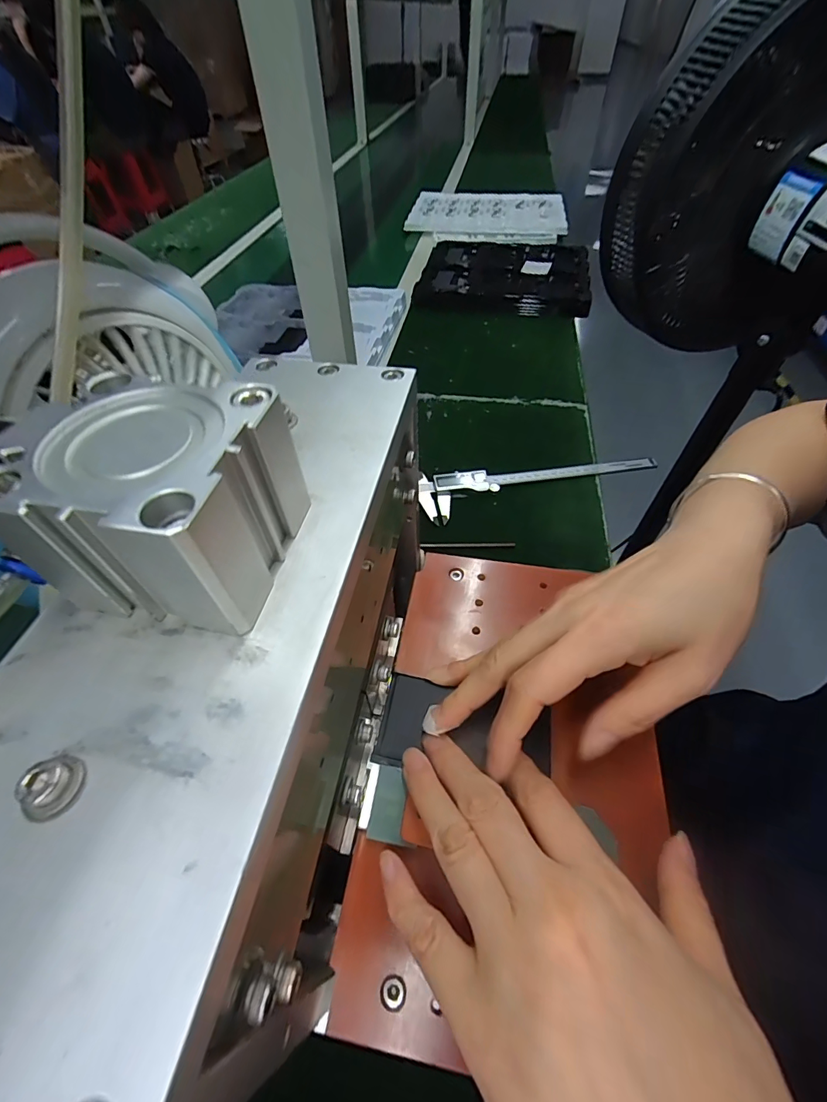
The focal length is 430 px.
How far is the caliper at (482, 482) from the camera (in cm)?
49.7
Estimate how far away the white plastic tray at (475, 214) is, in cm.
110.1
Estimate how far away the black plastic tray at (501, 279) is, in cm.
88.6
